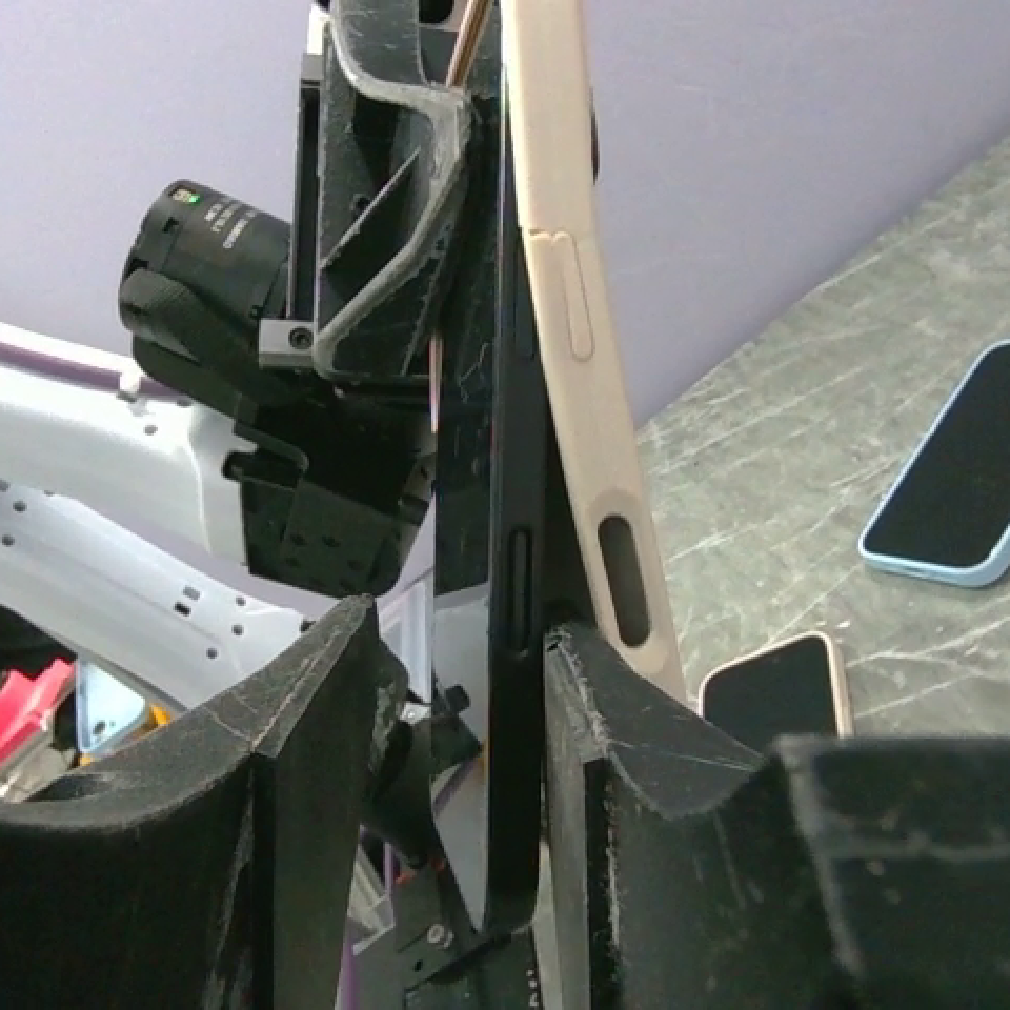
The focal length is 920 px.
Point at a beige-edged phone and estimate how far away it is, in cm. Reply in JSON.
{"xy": [586, 451], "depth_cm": 12.6}
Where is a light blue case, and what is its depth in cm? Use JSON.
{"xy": [977, 577], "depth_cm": 40.4}
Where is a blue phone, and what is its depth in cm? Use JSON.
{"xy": [958, 514], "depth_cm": 43.0}
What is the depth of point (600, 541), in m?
0.128
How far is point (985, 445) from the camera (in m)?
0.449
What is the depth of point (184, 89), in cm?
61.7
